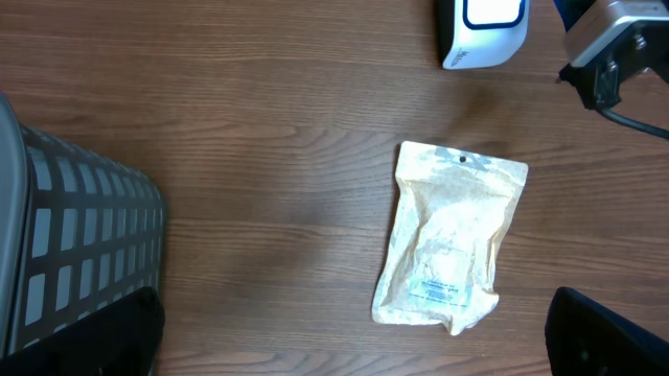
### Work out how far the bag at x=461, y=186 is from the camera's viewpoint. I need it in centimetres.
42 cm

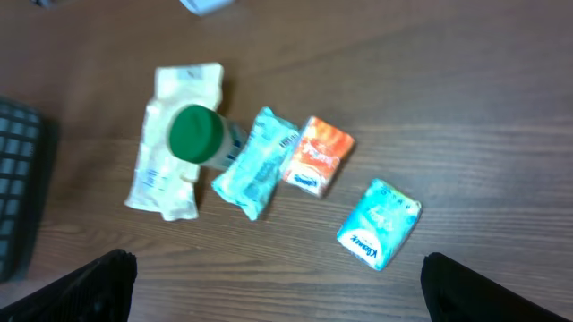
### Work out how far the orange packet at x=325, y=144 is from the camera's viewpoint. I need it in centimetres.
30 cm

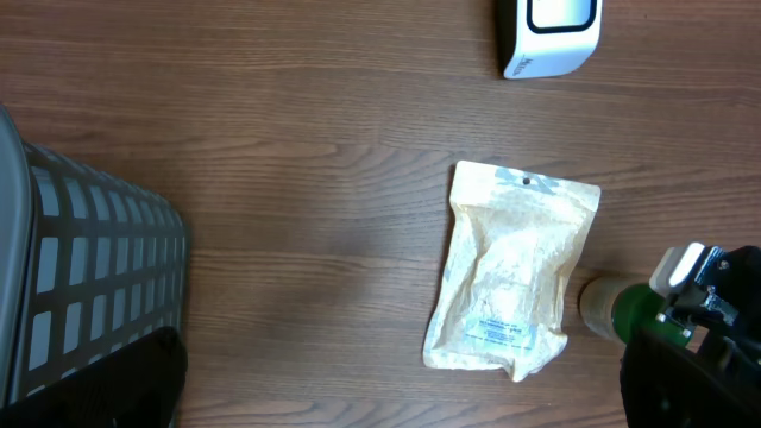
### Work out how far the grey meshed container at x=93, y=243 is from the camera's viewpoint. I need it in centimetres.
22 cm

